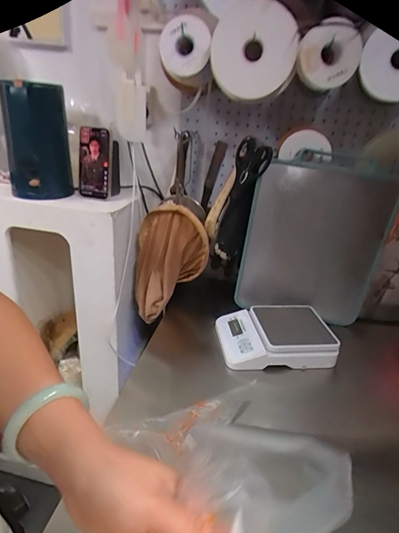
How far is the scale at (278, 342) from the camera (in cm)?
72.7
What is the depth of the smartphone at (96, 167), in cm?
82.7
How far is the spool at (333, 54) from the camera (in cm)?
63.3
